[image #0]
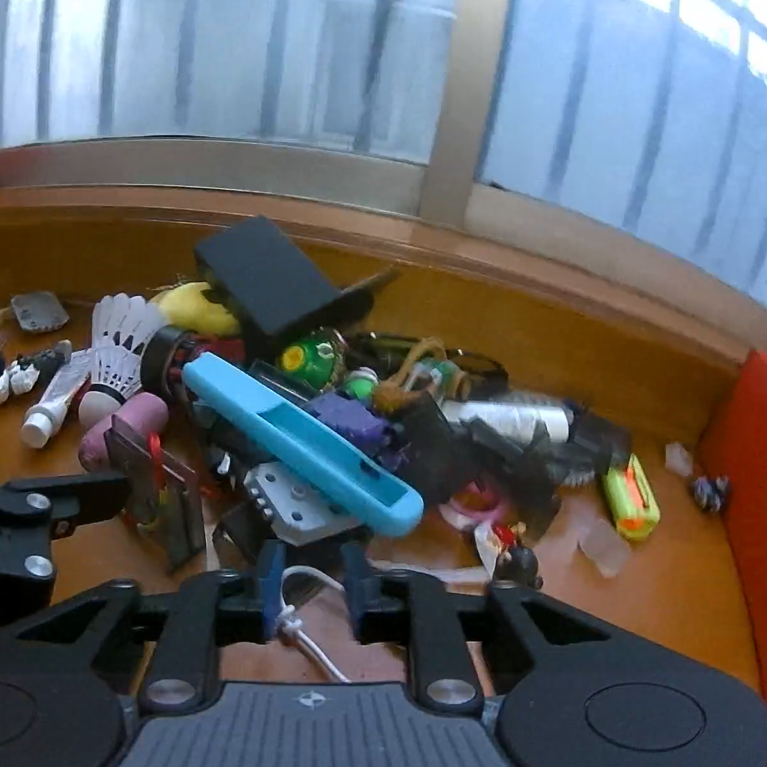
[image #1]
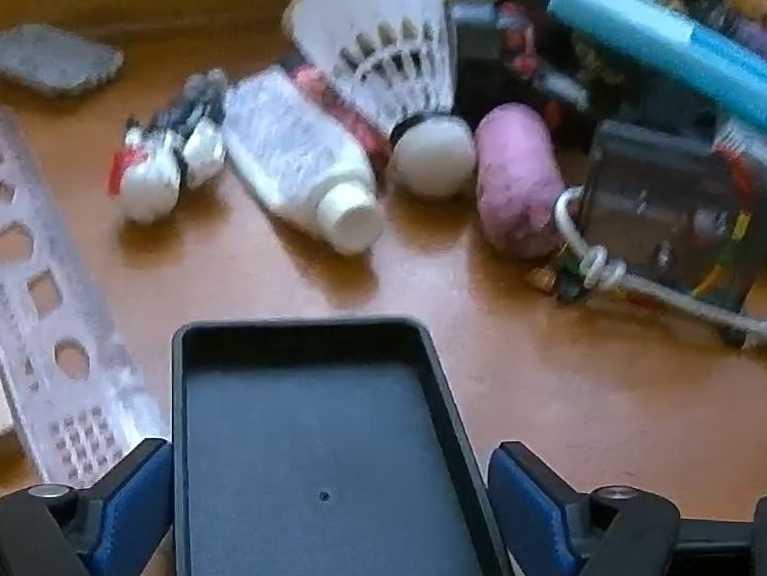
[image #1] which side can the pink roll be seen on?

Right

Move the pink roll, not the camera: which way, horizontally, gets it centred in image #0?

Right

